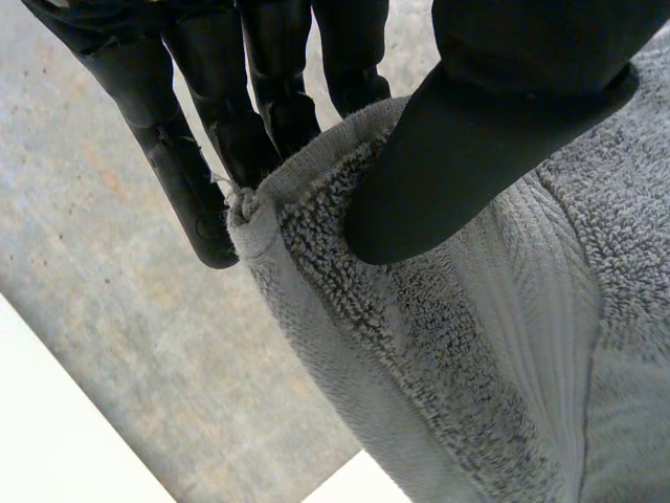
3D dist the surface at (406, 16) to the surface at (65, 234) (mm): 661
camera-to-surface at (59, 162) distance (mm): 606
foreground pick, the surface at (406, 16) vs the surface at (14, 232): surface at (14, 232)
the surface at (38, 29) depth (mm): 601
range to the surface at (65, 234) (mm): 609
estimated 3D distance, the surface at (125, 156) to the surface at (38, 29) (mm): 217
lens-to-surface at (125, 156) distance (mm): 625
